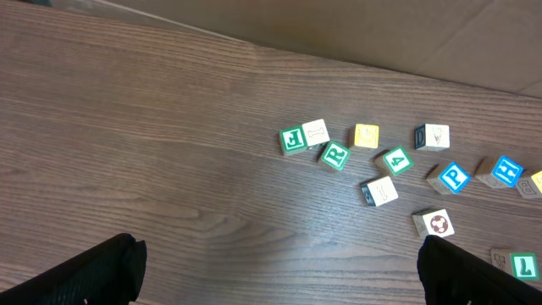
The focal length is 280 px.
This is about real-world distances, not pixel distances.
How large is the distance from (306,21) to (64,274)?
0.37 metres

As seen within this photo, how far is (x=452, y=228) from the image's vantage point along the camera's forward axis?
1.187ft

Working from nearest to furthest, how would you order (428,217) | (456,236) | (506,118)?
(428,217), (456,236), (506,118)

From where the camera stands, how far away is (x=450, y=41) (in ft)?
1.07

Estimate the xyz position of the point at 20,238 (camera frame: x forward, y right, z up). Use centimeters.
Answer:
(36.5, -33.6, -11.4)

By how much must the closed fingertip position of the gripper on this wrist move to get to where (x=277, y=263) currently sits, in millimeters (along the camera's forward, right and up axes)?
(261, 8, -109)

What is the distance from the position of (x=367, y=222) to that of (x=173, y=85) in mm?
337

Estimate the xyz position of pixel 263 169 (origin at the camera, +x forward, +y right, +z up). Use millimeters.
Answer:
(380, -11, -23)

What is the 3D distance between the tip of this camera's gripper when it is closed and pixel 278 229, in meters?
0.28

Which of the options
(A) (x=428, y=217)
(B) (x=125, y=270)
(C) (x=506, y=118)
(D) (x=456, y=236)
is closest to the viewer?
(B) (x=125, y=270)

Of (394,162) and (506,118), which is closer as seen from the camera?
(394,162)

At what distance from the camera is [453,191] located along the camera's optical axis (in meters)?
0.34

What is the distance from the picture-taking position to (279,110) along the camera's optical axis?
0.40 metres

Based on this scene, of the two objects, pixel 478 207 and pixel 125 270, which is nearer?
pixel 125 270

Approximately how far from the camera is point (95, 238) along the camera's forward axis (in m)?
0.36

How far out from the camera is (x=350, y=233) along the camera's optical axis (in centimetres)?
36.2

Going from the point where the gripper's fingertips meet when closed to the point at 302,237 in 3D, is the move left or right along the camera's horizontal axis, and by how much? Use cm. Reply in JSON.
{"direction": "right", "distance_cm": 4.2}

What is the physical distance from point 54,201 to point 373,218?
43.3 centimetres

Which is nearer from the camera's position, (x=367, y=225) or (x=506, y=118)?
(x=367, y=225)

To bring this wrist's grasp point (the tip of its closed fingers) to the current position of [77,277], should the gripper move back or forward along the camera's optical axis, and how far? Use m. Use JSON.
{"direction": "back", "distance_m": 0.024}

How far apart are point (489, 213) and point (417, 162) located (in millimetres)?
114

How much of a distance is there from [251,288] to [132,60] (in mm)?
369

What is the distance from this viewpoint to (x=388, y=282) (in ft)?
1.15

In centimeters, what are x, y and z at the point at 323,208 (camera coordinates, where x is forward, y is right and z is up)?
(36.9, 6.9, -7.5)

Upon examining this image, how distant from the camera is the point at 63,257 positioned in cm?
35.9

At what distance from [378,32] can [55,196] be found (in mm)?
481

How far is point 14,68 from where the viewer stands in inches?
16.27
